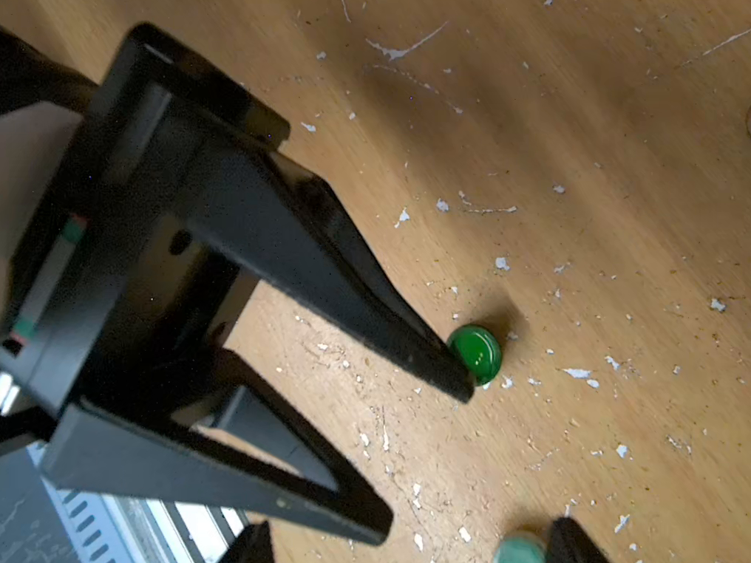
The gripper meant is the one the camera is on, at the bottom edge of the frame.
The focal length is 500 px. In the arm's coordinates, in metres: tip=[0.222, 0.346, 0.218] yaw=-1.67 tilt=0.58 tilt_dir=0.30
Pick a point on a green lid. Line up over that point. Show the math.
Green lid: at (473, 341)
Where the gripper would land: (484, 381)
Gap right in the picture ≈ -0.003 m
Gap up in the picture ≈ 0.024 m
Picture right, in the arm's axes = (cos(yaw), sin(yaw)) = (cos(-1.67), sin(-1.67)) = (-0.099, -0.995)
Picture up, in the arm's axes = (-sin(yaw), cos(yaw)) = (0.995, -0.099)
Move = gap right · picture right + gap up · picture up = -0.003 · (-0.099, -0.995) + 0.024 · (0.995, -0.099) = (0.024, 0.001) m
Target = tip + move = (0.222, 0.346) + (0.024, 0.001) = (0.246, 0.347) m
Distance to move = √(0.024² + 0.001²) = 0.024 m
Lined up before moving (within 0.02 m)? 0.024 ≥ 0.02, so no
